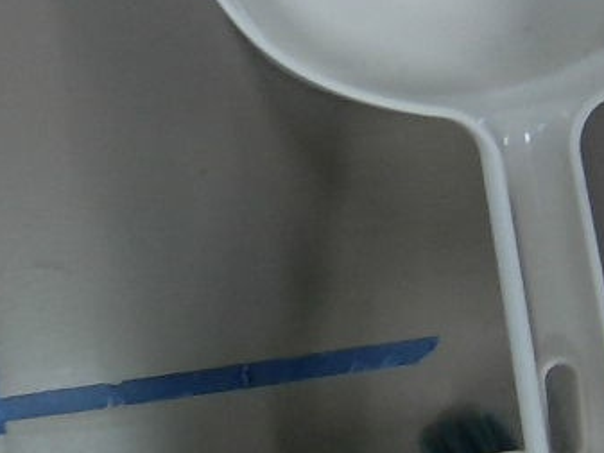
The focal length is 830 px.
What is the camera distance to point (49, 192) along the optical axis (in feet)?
1.080

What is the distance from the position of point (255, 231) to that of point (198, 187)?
1.15 inches

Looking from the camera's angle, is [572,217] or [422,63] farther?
[422,63]

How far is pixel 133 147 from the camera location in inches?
13.04

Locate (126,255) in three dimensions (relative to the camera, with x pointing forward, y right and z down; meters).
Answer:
(0.331, -0.071, 0.012)

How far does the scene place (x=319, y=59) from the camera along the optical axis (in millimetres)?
331

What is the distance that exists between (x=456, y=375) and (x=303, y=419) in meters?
0.064

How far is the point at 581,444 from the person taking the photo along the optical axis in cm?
26.5

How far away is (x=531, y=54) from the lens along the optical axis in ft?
1.117

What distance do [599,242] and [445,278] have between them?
2.46 inches

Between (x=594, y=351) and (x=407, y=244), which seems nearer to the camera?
(x=594, y=351)

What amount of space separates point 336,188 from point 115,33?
0.108 metres

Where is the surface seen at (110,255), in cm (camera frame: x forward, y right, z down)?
(33.0, -7.7, 1.2)

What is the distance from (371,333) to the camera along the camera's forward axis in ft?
1.105

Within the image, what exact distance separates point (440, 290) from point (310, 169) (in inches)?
2.80

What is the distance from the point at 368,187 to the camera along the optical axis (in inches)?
13.26

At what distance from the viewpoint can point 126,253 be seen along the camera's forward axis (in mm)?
331

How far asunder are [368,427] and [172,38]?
0.175m

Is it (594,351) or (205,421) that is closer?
(594,351)

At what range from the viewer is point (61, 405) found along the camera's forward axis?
1.078ft

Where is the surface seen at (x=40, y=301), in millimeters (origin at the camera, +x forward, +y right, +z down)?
(329, -106, 30)
